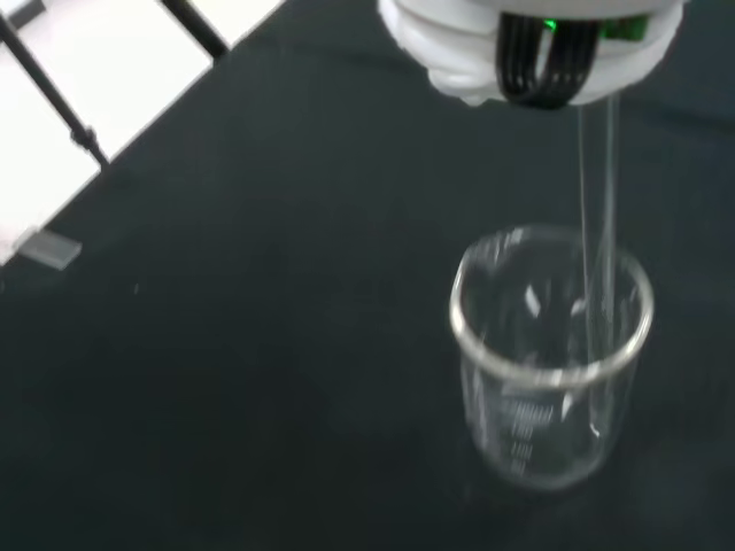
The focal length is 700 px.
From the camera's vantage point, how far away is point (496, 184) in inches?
16.59

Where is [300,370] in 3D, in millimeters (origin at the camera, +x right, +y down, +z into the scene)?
(-36, 48, 358)

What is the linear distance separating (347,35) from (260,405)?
32.8cm

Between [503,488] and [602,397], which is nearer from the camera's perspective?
[602,397]

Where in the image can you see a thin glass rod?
[597,230]

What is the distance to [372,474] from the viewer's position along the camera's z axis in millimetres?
316

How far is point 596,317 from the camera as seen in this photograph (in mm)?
278

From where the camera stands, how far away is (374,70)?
0.516 m

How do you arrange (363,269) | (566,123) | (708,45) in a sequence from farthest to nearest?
(708,45) > (566,123) > (363,269)

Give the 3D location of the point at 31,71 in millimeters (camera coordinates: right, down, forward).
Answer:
(-437, -265, 913)

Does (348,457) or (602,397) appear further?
(348,457)

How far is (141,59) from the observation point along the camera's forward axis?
2004 mm

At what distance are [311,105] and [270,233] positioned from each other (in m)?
0.125

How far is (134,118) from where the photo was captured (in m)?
1.827

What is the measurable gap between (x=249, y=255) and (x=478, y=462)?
0.185 metres

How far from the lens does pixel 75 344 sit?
39.2 centimetres

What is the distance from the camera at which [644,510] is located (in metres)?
0.288

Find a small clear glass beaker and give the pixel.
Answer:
(550,359)

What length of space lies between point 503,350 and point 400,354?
0.214ft
